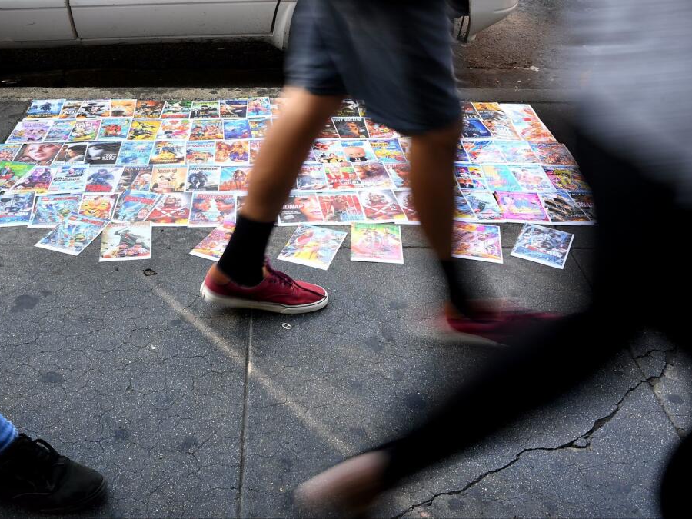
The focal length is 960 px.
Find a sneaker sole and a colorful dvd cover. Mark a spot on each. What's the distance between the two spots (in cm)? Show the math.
Sneaker sole: at (260, 304), depth ≈ 205.3 cm
Colorful dvd cover: at (73, 234), depth ≈ 235.5 cm
Gap across the image ≈ 48.6 cm
Depth gap = 235.5 - 205.3 = 30.2 cm
Distance = sqrt(gap across the image^2 + depth gap^2) = sqrt(48.6^2 + 30.2^2) = 57.2 cm
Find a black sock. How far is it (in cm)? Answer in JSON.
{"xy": [246, 251], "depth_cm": 195.1}
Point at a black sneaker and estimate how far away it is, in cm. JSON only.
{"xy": [37, 478], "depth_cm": 163.1}
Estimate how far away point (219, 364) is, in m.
1.951
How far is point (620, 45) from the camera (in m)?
1.258
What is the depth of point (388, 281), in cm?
217.6
